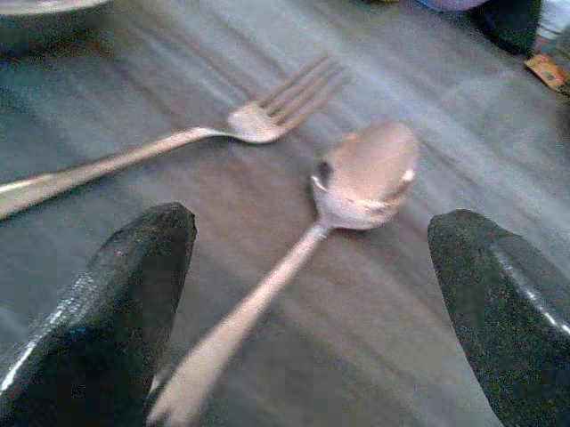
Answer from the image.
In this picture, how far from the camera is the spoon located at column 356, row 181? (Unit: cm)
15.8 cm

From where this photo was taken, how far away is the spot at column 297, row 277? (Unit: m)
0.133 m

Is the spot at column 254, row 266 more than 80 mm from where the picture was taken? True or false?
True

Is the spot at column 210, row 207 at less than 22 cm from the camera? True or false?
True

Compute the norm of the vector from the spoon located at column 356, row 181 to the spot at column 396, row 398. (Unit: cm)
8.5 cm

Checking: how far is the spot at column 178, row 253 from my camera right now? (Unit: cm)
8.6 cm

